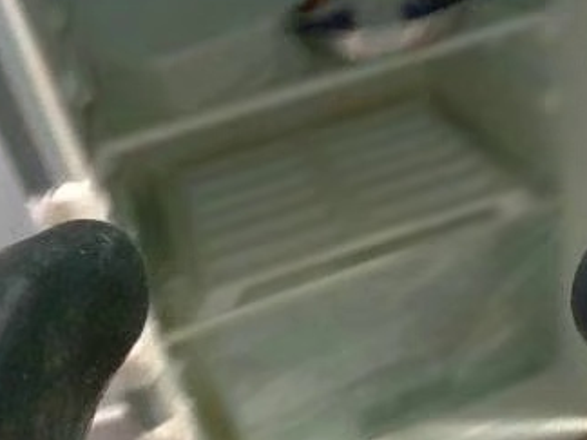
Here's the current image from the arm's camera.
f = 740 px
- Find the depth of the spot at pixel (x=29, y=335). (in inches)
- 2.8 in
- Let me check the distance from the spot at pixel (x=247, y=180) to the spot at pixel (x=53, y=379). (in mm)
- 685 mm
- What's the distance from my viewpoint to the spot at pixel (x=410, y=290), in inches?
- 25.7 in
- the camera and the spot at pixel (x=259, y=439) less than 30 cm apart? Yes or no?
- no
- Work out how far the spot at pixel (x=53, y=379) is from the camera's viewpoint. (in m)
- 0.077 m
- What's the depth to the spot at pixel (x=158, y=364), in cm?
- 51.8 cm
